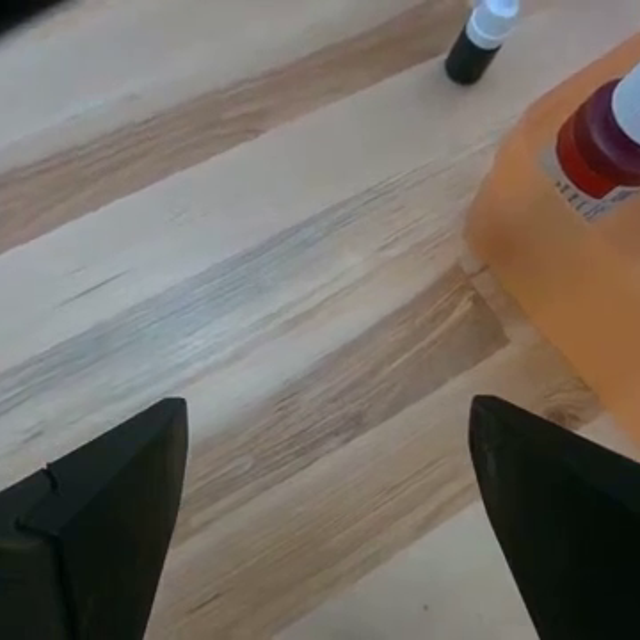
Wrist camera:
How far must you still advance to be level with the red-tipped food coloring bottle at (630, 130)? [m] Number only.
0.084
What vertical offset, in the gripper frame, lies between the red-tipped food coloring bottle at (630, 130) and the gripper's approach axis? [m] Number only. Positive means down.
-0.052
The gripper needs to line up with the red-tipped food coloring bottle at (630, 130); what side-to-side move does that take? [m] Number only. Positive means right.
0.094
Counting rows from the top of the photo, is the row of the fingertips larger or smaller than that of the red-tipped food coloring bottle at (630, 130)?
larger
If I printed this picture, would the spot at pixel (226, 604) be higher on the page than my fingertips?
no
